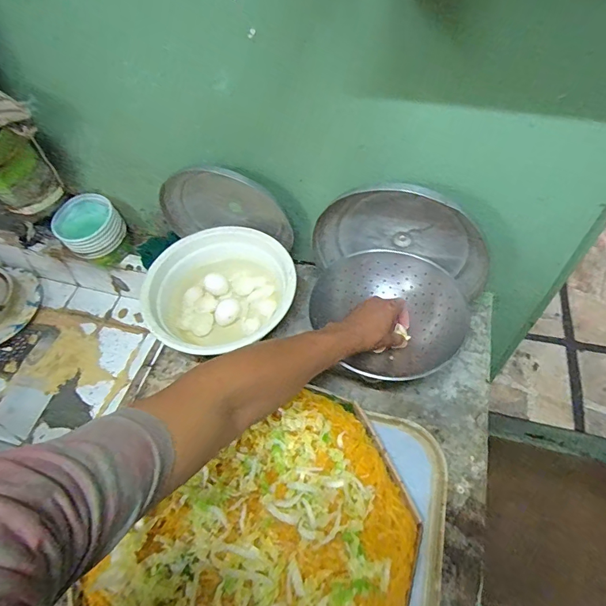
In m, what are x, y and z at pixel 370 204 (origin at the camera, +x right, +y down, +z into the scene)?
(0.104, -0.151, 0.633)

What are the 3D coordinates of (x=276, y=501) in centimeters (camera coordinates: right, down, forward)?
(-3.3, 24.6, 51.3)

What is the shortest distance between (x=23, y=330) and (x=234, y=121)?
25.49 inches

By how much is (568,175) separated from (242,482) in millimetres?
588

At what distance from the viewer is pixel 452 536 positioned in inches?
21.30

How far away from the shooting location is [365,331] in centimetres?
56.6

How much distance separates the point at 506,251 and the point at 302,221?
1.105 ft

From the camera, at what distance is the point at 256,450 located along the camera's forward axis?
0.55m

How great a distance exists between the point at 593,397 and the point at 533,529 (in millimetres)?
446

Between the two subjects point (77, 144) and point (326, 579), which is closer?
point (326, 579)

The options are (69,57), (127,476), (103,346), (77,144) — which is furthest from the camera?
(103,346)

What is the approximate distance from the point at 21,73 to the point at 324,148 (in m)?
0.47

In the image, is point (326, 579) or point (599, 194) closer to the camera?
point (326, 579)

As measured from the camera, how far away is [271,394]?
41.4cm

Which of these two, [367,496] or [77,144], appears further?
[77,144]

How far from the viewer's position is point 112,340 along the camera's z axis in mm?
844

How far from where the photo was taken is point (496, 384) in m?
1.29

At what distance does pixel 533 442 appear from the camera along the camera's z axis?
1.31 m

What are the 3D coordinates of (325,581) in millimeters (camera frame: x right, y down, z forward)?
(25, 312, 464)

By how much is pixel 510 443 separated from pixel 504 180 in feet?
3.41

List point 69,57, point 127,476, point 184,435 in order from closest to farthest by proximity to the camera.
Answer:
point 127,476 < point 184,435 < point 69,57

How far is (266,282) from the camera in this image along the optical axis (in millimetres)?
768

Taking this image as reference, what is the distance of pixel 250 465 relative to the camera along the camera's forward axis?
0.54m
